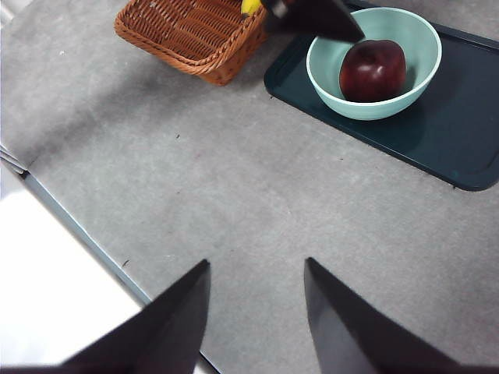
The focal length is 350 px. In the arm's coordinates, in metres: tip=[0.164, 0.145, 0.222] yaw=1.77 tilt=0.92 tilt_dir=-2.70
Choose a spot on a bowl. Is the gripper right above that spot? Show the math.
Bowl: pixel (420, 46)
Going straight down, the gripper lands at: (327, 337)
Gap right in the image: about 0.119 m
Gap up in the image: about 0.251 m
Image right, in the arm's axes = (cos(yaw), sin(yaw)) = (cos(1.77), sin(1.77)) = (-0.198, 0.980)
Image up, in the arm's axes = (-sin(yaw), cos(yaw)) = (-0.980, -0.198)
Move = gap right * image right + gap up * image up = 0.119 * (-0.198, 0.980) + 0.251 * (-0.980, -0.198) = (-0.270, 0.067) m
Goal = tip + move = (0.164, 0.145) + (-0.270, 0.067) = (-0.106, 0.212) m
Length of the move = sqrt((-0.270)^2 + 0.067^2) = 0.278 m
Lined up (within 0.02 m)? 0.278 >= 0.02, so no
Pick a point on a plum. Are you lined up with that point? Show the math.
Plum: pixel (373, 70)
Going straight down, the gripper lands at: (327, 337)
Gap right in the image: about 0.070 m
Gap up in the image: about 0.216 m
Image right, in the arm's axes = (cos(yaw), sin(yaw)) = (cos(1.77), sin(1.77)) = (-0.198, 0.980)
Image up, in the arm's axes = (-sin(yaw), cos(yaw)) = (-0.980, -0.198)
Move = gap right * image right + gap up * image up = 0.070 * (-0.198, 0.980) + 0.216 * (-0.980, -0.198) = (-0.226, 0.026) m
Goal = tip + move = (0.164, 0.145) + (-0.226, 0.026) = (-0.062, 0.171) m
Length of the move = sqrt((-0.226)^2 + 0.026^2) = 0.227 m
Lined up (within 0.02 m)? 0.227 >= 0.02, so no
